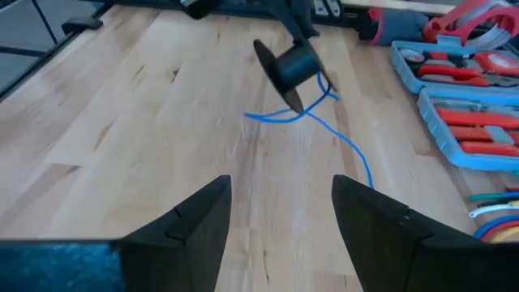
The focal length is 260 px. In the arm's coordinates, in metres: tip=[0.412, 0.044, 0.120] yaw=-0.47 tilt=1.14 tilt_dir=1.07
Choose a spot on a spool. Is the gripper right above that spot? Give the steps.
Spool: pixel (289, 69)
Where the gripper would land: (262, 286)
Error right in the picture ≈ 0.013 m
Error up in the picture ≈ 0.105 m
Picture right, in the arm's axes = (cos(yaw), sin(yaw)) = (cos(-0.47), sin(-0.47)) = (0.892, -0.453)
Picture up, in the arm's axes = (-sin(yaw), cos(yaw)) = (0.453, 0.892)
Move = error right × picture right + error up × picture up = 0.013 × (0.892, -0.453) + 0.105 × (0.453, 0.892) = (0.059, 0.088) m
New position = tip + move = (0.412, 0.044) + (0.059, 0.088) = (0.471, 0.132) m
Length of the move = √(0.059² + 0.088²) = 0.106 m
Lined up (within 0.02 m)? 0.106 ≥ 0.02, so no
